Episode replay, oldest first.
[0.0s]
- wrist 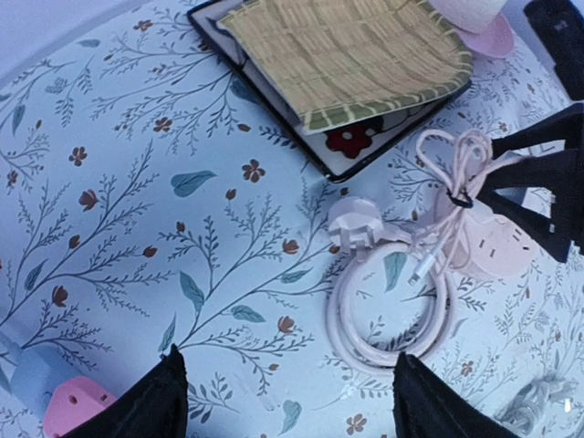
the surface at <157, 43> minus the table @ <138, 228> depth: 1.6 inches
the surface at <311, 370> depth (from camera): 7.6 inches
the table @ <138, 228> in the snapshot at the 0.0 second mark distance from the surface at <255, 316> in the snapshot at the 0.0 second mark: 4.0 inches
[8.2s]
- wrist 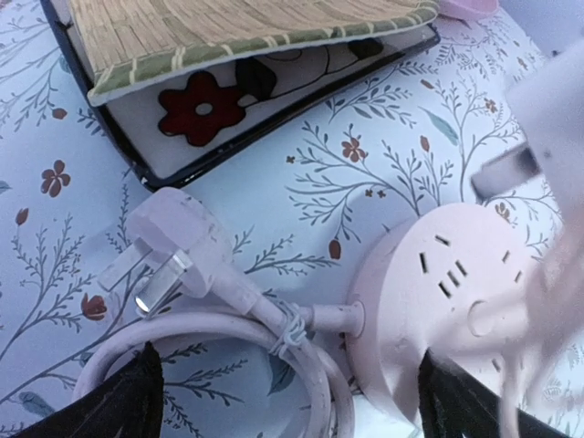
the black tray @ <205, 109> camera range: 4.9 inches
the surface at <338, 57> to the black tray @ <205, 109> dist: 2.9 inches
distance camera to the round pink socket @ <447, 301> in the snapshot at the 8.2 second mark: 4.1 inches
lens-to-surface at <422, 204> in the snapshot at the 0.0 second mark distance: 9.4 inches
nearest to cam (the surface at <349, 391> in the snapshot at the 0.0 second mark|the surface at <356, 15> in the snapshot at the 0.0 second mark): the surface at <349, 391> in the snapshot at the 0.0 second mark
